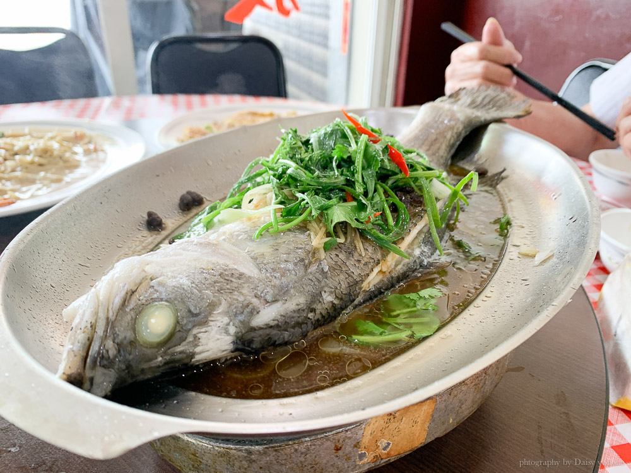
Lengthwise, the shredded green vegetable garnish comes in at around 0.216 metres.
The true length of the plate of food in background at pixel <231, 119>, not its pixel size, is 0.213 metres.
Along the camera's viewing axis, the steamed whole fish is 0.324 metres out.
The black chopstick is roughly 0.007 metres across.
